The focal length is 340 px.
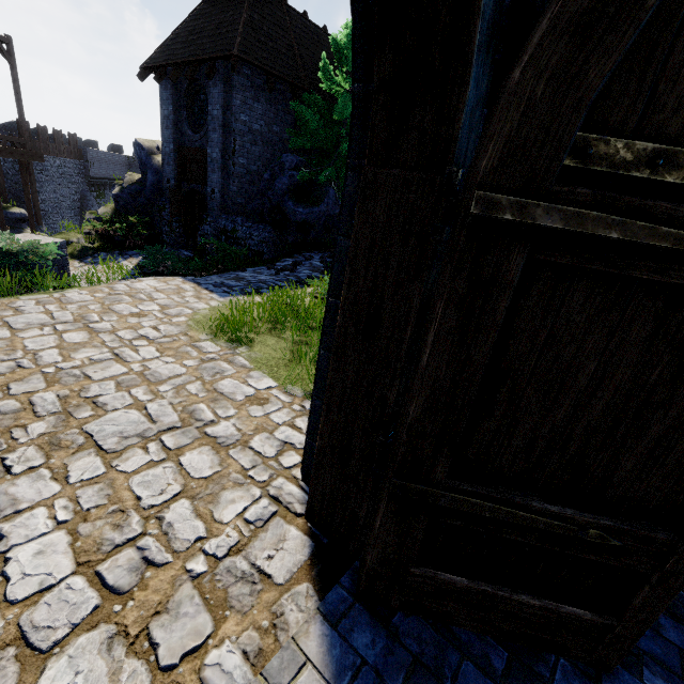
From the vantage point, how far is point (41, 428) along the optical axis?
2719 millimetres

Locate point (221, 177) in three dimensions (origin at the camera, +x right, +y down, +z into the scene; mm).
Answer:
(-4919, -6712, 13992)

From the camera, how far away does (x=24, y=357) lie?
3568mm

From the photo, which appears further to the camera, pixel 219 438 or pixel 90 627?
pixel 219 438

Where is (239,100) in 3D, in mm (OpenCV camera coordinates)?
(-3838, -9062, 12859)

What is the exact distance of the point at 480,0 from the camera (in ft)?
3.45

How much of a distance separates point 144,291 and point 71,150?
36.8 meters

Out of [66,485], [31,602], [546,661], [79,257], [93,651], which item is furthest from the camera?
[79,257]

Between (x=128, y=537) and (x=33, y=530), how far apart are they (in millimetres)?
525

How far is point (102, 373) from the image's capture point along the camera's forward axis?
140 inches

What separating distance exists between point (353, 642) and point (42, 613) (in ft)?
4.95

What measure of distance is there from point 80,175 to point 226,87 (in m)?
29.7

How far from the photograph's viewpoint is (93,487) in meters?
2.30

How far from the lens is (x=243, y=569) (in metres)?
1.98

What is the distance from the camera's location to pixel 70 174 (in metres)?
31.5

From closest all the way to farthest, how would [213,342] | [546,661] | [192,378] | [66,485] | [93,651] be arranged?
[93,651] → [546,661] → [66,485] → [192,378] → [213,342]

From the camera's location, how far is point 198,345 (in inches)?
177

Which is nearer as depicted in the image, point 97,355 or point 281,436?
point 281,436

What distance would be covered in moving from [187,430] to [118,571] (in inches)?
47.9

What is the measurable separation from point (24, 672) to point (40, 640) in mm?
114

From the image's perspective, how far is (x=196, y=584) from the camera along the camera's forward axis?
1.86 m

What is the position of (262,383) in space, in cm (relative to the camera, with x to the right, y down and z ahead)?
(-90, 47, 387)

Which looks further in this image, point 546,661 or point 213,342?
point 213,342
